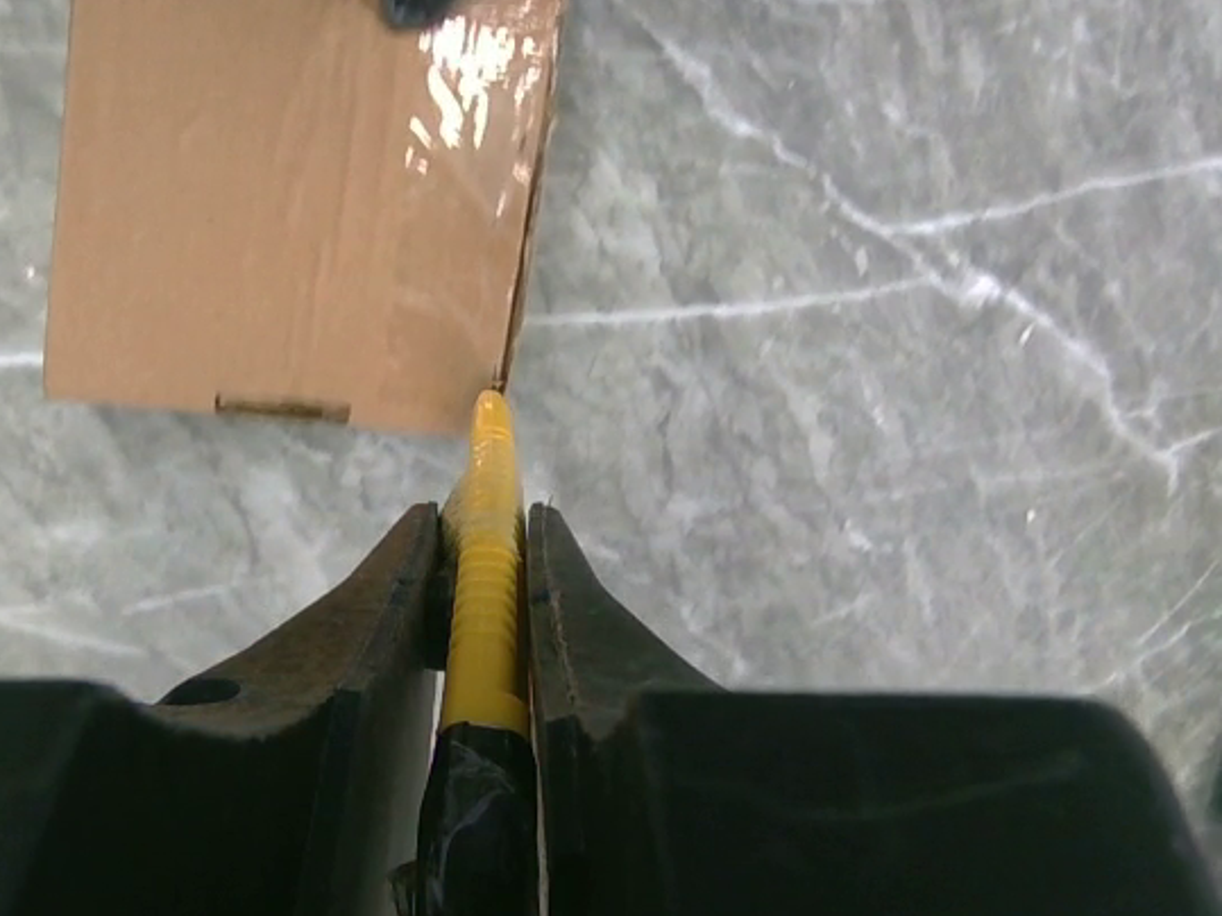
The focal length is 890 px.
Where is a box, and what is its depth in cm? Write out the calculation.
Pixel: (298, 182)
Opposite edges: (64, 130), (538, 174)
Apparent span = sqrt((538 - 64)^2 + (174 - 130)^2) = 476 px
True span ≈ 10.0 cm
Distance = focal length * true span / apparent span = 890 * 10.0 / 476 = 18.7 cm
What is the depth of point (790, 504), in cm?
32.6
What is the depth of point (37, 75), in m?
0.225
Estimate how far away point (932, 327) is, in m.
0.327
